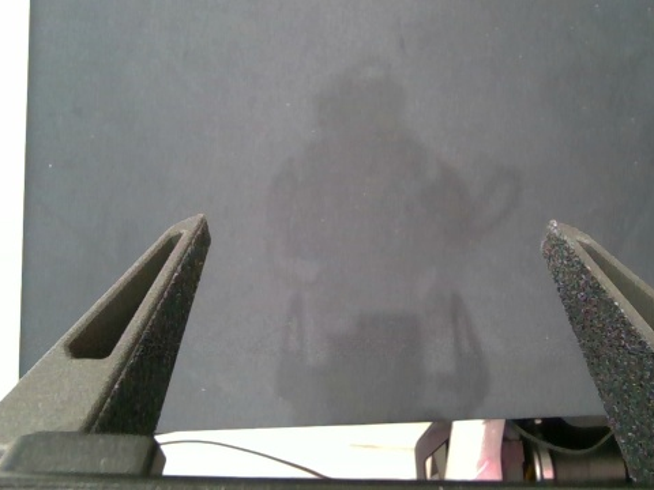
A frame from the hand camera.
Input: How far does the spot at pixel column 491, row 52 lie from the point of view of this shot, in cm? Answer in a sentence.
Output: From the look of it, the spot at pixel column 491, row 52 is 29.6 centimetres from the camera.
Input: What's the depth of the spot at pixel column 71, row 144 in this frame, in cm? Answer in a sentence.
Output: From the look of it, the spot at pixel column 71, row 144 is 32.3 centimetres from the camera.
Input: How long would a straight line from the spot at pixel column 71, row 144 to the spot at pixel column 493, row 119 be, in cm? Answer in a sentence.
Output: The distance separating the spot at pixel column 71, row 144 and the spot at pixel column 493, row 119 is roughly 29.8 centimetres.
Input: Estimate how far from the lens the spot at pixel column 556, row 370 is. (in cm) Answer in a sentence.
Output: The distance between the lens and the spot at pixel column 556, row 370 is 26.9 centimetres.
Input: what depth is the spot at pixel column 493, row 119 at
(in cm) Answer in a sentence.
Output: The distance from the camera to the spot at pixel column 493, row 119 is 29.1 centimetres.
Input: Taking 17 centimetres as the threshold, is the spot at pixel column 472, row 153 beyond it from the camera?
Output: yes
